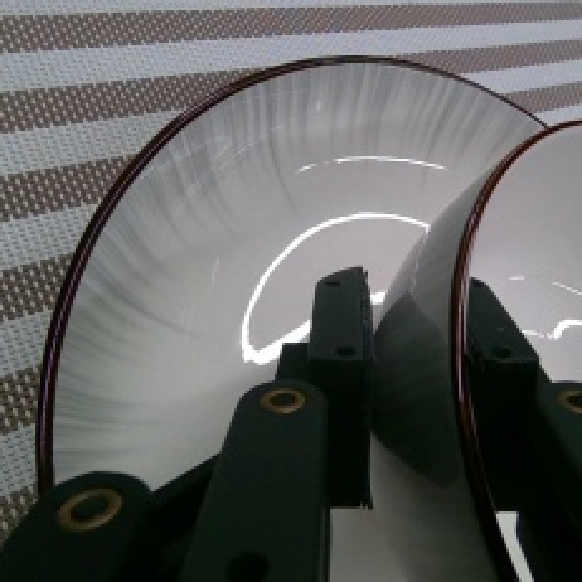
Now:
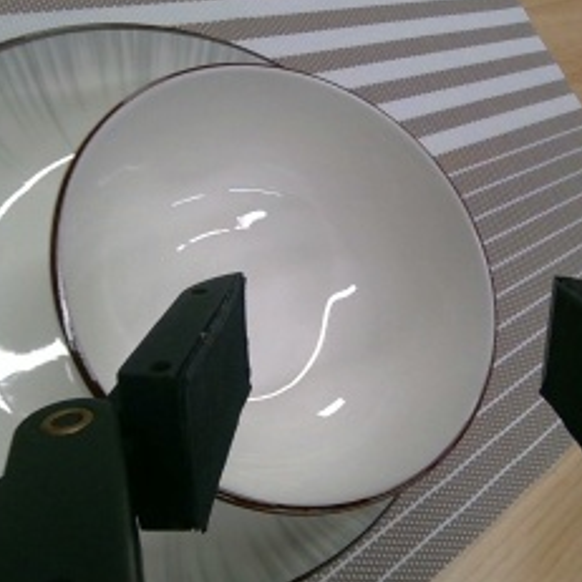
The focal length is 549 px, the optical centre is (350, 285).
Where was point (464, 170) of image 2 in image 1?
out of view
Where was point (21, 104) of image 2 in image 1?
[249, 155]
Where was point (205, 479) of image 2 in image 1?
on the gripper
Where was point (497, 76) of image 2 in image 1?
out of view
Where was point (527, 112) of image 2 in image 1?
out of view
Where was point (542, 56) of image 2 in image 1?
out of view
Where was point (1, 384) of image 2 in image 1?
hidden
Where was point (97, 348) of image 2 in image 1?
hidden
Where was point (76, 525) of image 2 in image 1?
on the gripper
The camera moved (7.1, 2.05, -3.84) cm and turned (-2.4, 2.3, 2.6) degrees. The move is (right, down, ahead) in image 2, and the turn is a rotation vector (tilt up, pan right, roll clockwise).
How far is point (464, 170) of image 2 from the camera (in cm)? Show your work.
Same point in image 1: out of view, so can't triangulate
Depth by eye: about 28.0 cm
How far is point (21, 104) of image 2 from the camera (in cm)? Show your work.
Same point in image 1: (249, 155)
Lens distortion: small
With the camera's turn undone = (249, 155) rotated by (2.4, -2.3, -2.6) degrees = (218, 135)
Shift in x = 218 - 21 = 197 px
Pixels from centre = 218 - 350 = -132 px
Depth = (focal length * move right - pixels from centre * move ahead) / shift = (549 * 7.1 - (-132) * (-3.84)) / 197 = (3897.9 - 506.88) / 197 = 3391.02 / 197 = 17.2 cm
